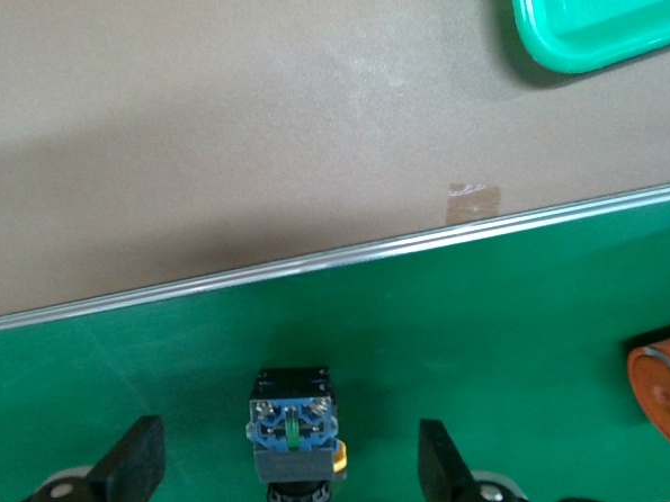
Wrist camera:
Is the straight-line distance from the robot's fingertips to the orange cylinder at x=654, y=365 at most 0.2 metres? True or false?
True.

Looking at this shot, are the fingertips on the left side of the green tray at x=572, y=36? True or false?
True.

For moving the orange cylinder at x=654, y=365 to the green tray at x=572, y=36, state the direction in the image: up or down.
up

